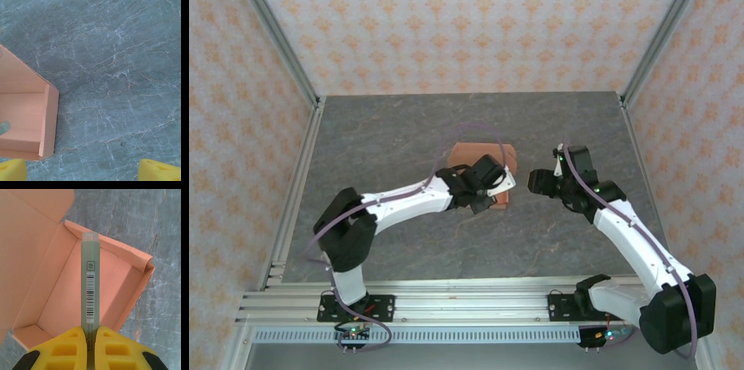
> How far is the paper box located at (14, 108) displaced sideways from the gripper fingers? I need it in cm.
Left 11.7 centimeters
> How far should I advance the hand so its fingertips are level with the paper box located at (14, 108)? I need it in cm.
Roughly 19.4 centimeters
